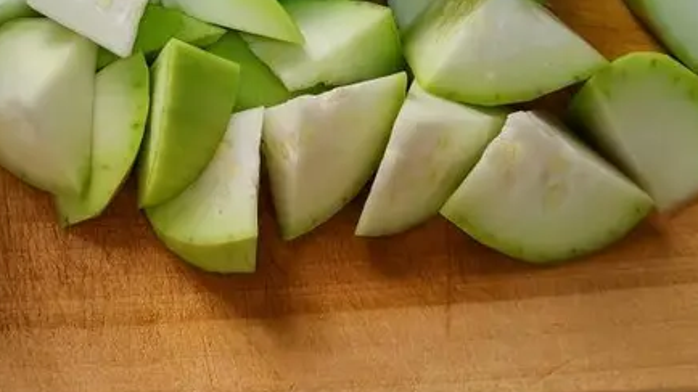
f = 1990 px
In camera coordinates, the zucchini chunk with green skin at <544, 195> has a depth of 49.1 cm.
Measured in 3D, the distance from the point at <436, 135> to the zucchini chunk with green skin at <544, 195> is 3.0 cm.
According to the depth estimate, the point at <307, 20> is 51.0 cm from the camera.
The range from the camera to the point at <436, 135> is 49.2 cm.
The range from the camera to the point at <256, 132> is 49.2 cm.
